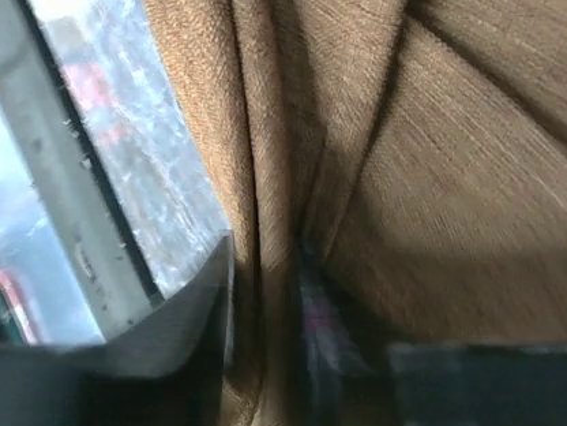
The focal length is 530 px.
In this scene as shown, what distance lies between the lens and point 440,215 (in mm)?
119

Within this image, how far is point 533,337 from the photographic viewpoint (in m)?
0.114

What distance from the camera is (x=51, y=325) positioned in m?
0.543

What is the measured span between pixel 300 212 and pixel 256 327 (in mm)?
30

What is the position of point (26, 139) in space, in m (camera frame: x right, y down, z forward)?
(-0.171, -0.048, 0.346)

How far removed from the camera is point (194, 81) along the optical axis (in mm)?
127

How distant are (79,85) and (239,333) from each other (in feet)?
0.574

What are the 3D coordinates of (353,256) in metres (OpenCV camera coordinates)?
(0.018, 0.011, 0.140)

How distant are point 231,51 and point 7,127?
31.2cm

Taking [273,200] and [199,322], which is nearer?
[199,322]

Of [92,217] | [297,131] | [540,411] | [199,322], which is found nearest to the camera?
[540,411]

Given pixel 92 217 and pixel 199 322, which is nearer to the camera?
pixel 199 322

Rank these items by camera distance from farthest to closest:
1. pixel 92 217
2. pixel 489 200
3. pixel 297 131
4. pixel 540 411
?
1. pixel 92 217
2. pixel 297 131
3. pixel 489 200
4. pixel 540 411

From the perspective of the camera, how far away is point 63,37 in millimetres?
244

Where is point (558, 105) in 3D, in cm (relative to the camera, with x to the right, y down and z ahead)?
(4.8, -1.9, 9.2)

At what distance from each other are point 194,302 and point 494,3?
7.6cm

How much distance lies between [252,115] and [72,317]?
0.385m

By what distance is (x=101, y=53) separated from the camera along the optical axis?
0.220 metres

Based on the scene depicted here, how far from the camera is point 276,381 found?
0.136 meters

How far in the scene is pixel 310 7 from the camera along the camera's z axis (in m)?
0.118

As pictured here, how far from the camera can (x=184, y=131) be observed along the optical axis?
0.630 ft

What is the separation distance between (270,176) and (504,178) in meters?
0.050

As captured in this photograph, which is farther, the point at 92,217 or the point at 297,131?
the point at 92,217
